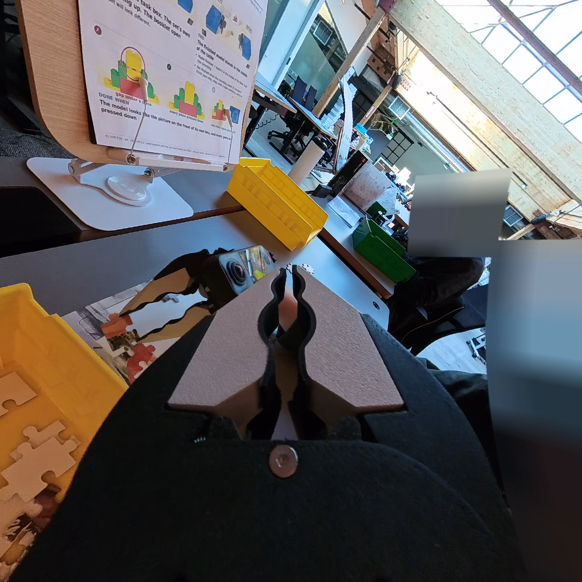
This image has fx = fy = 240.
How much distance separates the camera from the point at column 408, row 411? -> 0.063 meters
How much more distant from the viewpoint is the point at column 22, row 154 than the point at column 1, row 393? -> 0.994 meters
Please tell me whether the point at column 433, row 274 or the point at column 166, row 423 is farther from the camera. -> the point at column 433, row 274
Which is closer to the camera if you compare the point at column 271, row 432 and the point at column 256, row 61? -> the point at column 271, row 432
